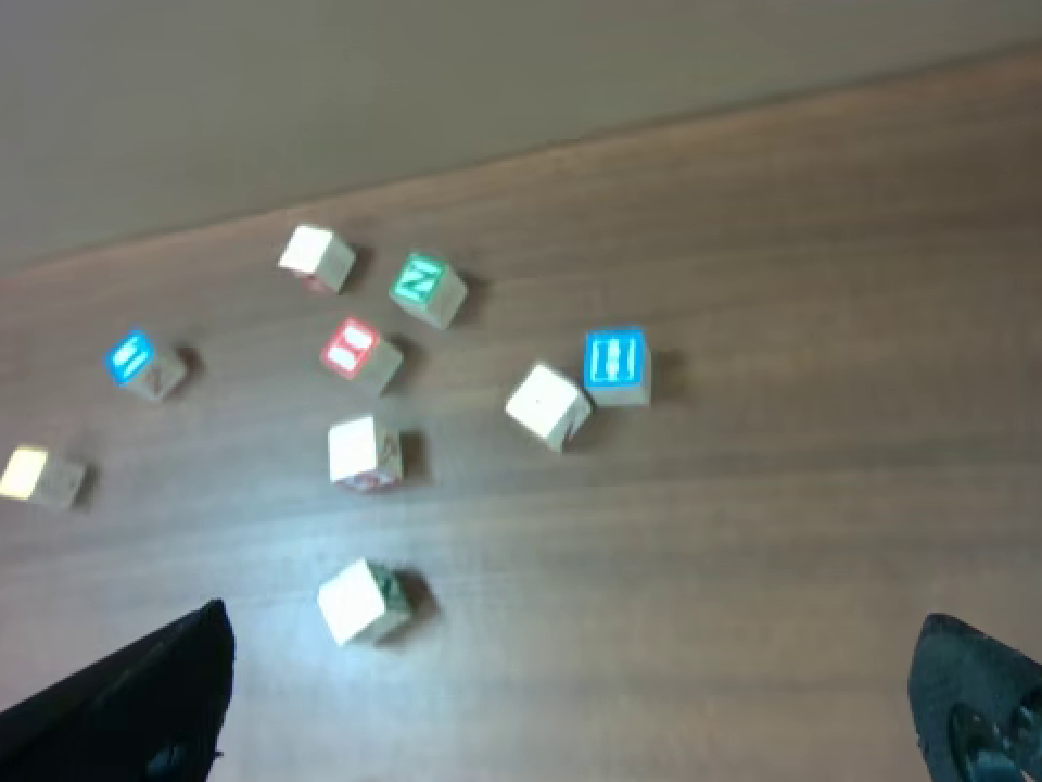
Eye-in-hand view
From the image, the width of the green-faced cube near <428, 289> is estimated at 40 millimeters.
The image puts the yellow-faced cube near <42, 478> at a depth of 448 millimeters.
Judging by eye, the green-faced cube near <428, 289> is 416 millimeters from the camera.
